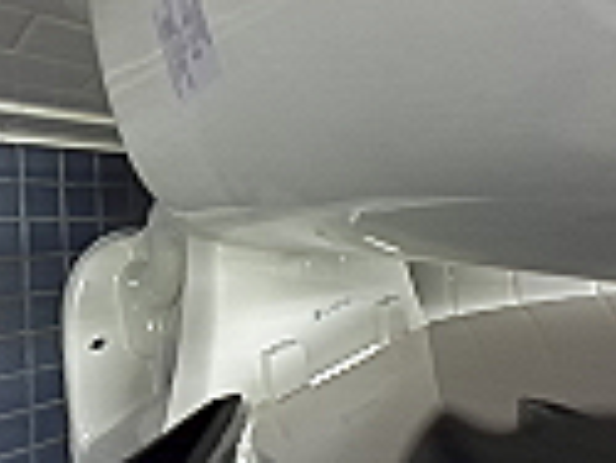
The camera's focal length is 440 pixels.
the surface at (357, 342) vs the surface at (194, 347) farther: the surface at (357, 342)
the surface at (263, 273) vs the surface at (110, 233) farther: the surface at (110, 233)
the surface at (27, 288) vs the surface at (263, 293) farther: the surface at (27, 288)
